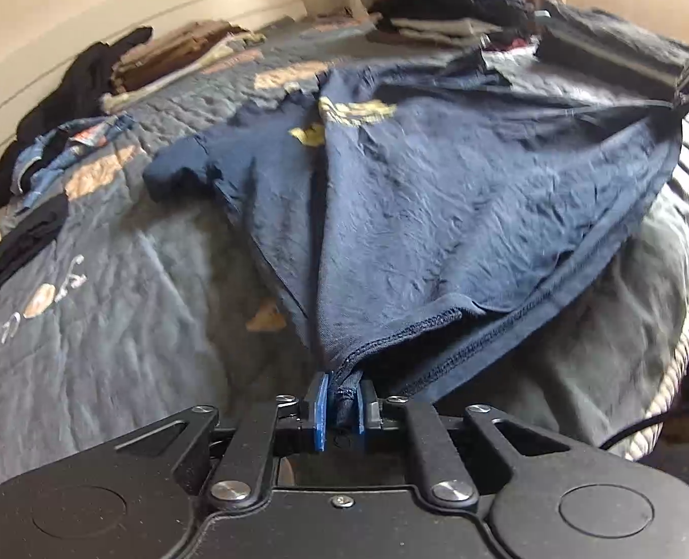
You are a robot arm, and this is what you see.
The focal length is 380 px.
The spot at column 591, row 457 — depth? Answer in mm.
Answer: 62
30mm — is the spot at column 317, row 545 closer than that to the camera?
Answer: no
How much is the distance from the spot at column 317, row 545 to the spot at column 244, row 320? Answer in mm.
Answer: 262
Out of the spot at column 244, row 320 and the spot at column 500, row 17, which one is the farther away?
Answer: spot at column 500, row 17
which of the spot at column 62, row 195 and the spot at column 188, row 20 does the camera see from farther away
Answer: spot at column 188, row 20
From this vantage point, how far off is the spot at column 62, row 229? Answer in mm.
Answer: 509
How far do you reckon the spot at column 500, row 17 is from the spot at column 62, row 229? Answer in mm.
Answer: 1064
